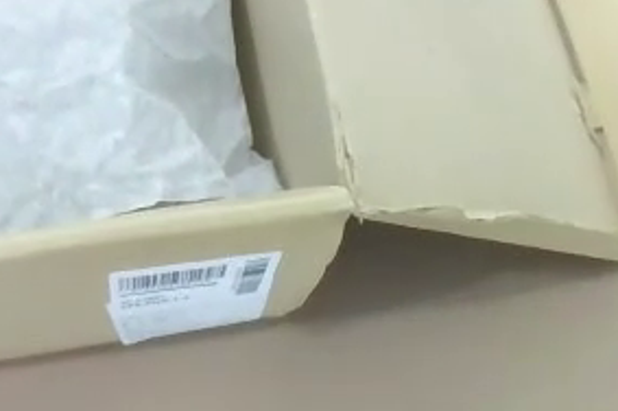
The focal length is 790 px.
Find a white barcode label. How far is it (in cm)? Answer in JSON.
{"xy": [186, 298], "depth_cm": 23.7}
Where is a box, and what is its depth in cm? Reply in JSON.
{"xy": [448, 53], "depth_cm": 27.3}
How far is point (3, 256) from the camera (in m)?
0.179
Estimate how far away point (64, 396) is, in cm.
28.8
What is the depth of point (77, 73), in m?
0.215
